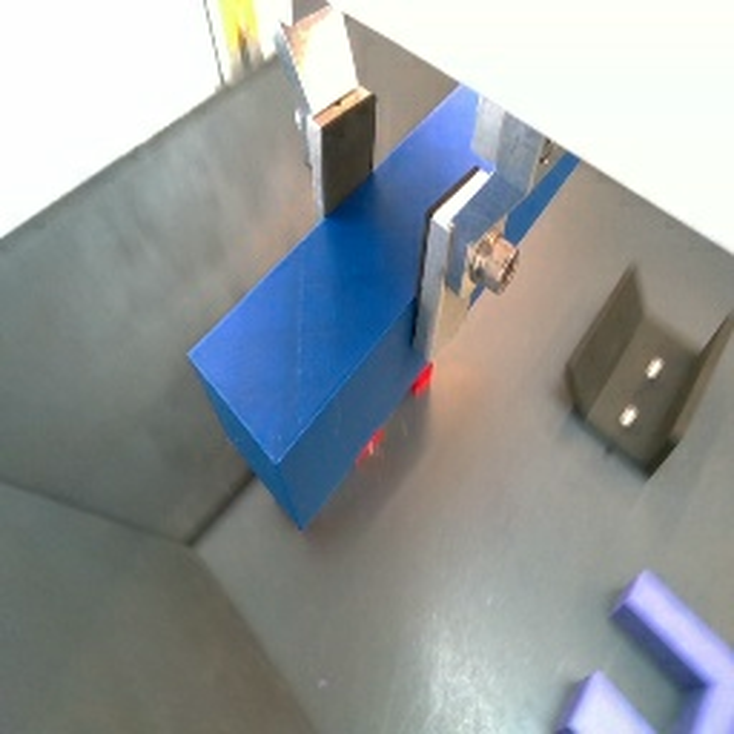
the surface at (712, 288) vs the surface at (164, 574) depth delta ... 14cm
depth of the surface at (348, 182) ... 16cm
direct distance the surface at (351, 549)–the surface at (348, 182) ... 23cm
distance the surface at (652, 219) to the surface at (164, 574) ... 54cm
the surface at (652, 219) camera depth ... 49cm
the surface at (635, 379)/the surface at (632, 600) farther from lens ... The surface at (635, 379)
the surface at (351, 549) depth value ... 34cm
